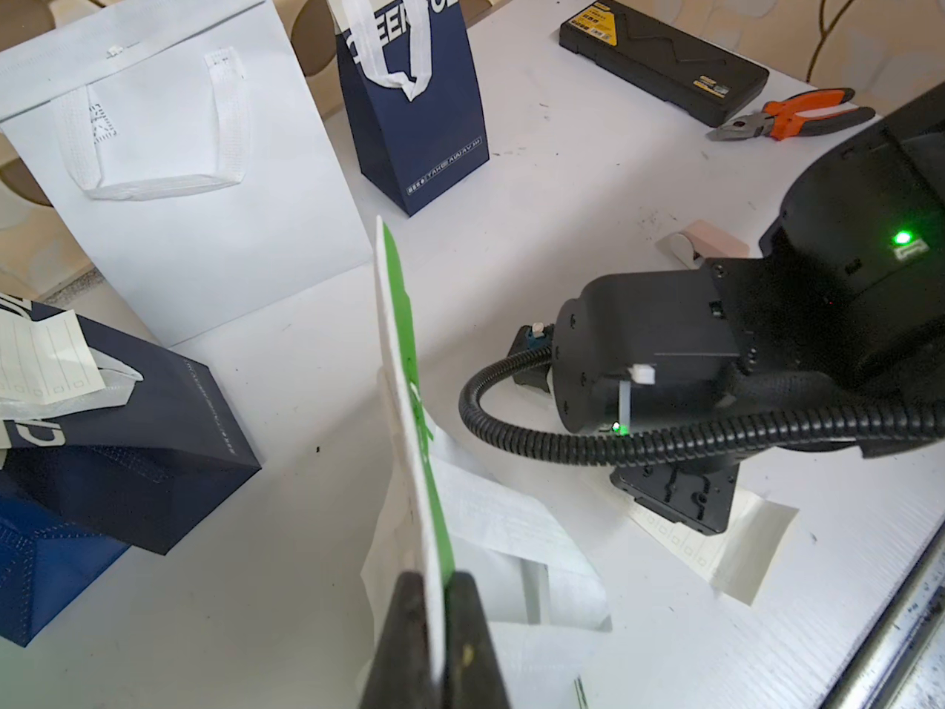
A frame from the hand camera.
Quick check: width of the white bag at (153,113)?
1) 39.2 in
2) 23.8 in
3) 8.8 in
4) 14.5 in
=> 3)
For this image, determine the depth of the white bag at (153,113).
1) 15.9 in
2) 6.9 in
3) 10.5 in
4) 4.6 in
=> 1)
